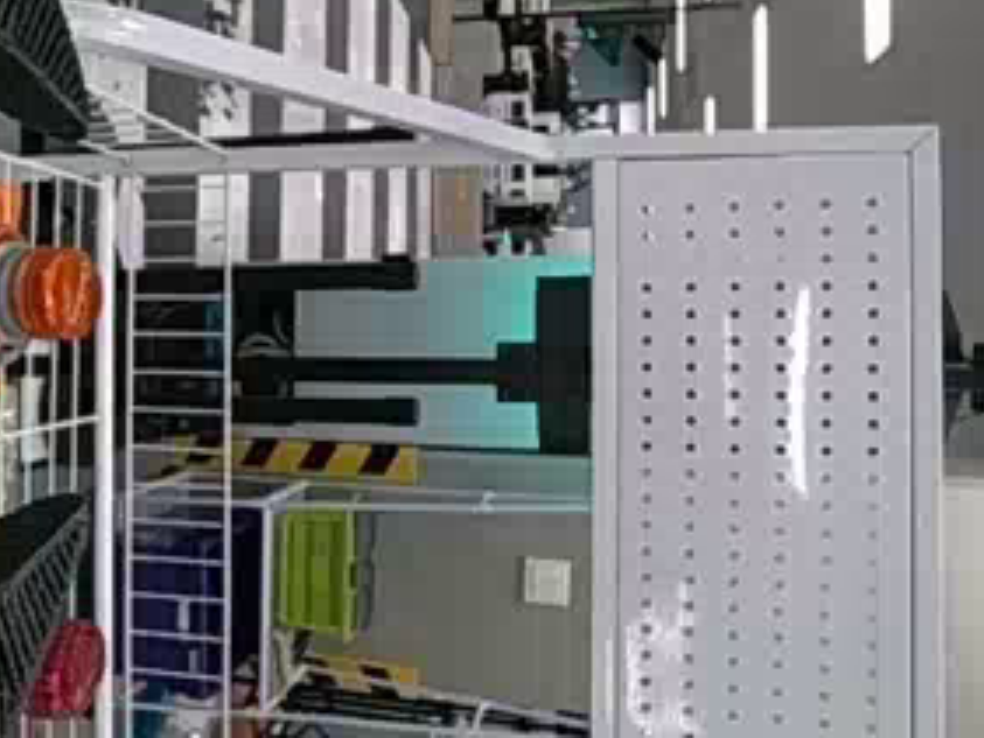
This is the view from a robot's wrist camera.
Confirm or deny: the orange cap at pixel (57, 302) is wider than 0.01 m. Reply YES or NO.
YES
So how far away from us is the orange cap at pixel (57, 302) in this picture, in m?
Estimated at 0.297 m.
